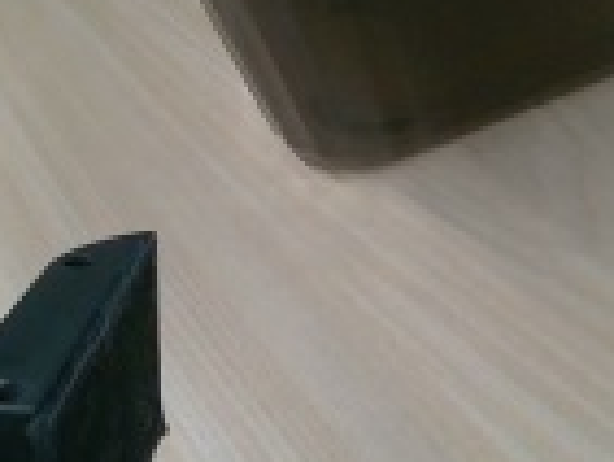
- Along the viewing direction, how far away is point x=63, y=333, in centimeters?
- 8.0 centimeters
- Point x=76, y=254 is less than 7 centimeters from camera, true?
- no
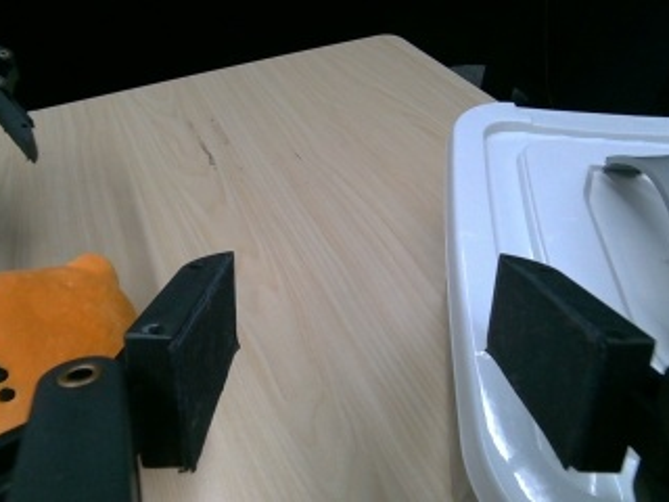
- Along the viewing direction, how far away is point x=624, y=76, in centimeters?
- 144.0 centimeters
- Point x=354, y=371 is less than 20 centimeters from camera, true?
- no
